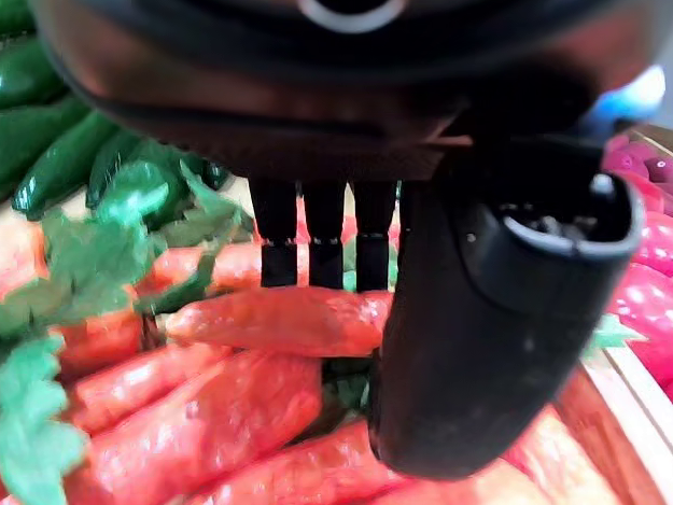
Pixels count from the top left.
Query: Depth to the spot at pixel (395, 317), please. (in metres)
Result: 0.070 metres.
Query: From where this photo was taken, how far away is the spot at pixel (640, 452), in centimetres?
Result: 10.6 centimetres.
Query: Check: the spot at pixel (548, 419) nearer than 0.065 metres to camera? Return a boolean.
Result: False
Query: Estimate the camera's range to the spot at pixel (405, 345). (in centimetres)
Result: 6.8 centimetres.
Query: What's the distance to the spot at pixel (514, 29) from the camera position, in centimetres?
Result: 4.4 centimetres.
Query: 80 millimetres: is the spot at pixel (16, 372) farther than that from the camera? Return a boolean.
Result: True
